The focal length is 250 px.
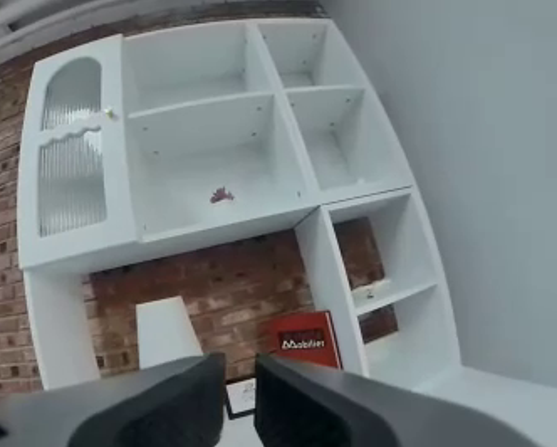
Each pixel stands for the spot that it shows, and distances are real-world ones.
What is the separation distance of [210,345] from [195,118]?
686mm

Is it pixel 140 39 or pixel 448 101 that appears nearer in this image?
pixel 140 39

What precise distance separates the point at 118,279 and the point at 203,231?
439 mm

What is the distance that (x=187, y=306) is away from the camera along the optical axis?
0.751 m

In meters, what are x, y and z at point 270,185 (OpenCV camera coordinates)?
(-0.023, -0.123, 0.821)

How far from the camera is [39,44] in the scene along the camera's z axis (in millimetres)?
873

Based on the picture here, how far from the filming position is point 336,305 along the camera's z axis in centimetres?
60.1

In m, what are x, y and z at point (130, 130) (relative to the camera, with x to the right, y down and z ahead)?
(-0.372, -0.243, 0.559)

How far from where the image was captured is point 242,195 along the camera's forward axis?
0.796m

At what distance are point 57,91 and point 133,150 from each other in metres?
0.311

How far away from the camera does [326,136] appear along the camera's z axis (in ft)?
3.030

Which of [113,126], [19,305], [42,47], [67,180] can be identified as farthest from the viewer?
[42,47]

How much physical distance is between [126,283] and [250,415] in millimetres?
563

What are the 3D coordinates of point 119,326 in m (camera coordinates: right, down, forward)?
(-0.507, 0.338, 0.686)

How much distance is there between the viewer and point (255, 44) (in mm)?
686

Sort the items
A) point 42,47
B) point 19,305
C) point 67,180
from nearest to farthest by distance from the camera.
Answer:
point 67,180
point 19,305
point 42,47

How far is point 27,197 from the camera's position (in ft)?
1.388

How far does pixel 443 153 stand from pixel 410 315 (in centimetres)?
59.5

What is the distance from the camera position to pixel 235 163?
81.7 cm

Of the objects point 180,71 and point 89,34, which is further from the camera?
point 89,34

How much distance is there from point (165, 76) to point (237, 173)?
45.4cm

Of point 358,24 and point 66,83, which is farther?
point 358,24

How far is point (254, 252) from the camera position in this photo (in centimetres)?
83.8
